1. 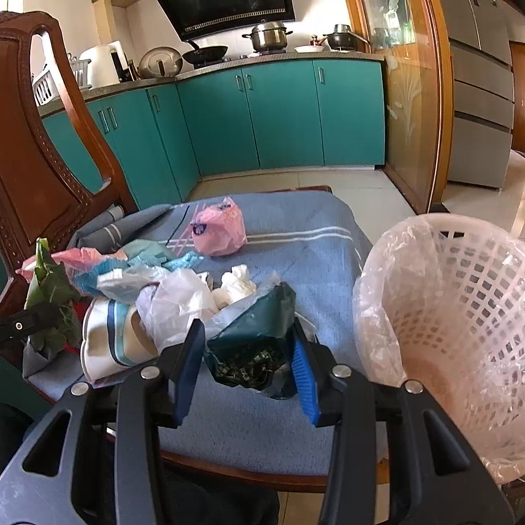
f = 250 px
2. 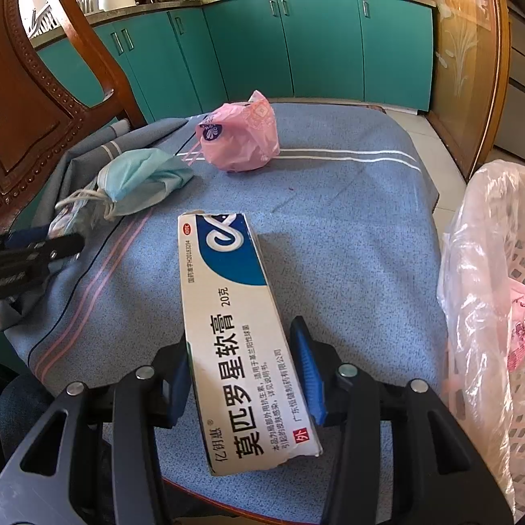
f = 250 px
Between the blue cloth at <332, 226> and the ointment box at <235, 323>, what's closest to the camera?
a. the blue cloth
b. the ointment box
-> b
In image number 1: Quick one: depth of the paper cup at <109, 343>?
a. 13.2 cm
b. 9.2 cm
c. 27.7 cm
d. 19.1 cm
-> d
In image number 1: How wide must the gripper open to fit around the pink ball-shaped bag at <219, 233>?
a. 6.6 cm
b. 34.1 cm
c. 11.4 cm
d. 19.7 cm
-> a
